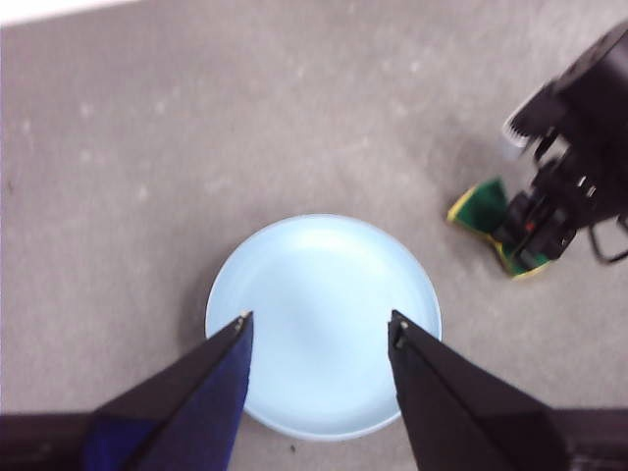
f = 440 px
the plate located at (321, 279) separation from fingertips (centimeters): 29.1
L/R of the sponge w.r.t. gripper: right
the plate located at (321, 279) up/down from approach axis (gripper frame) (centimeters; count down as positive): 11.5
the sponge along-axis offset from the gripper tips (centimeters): 31.4
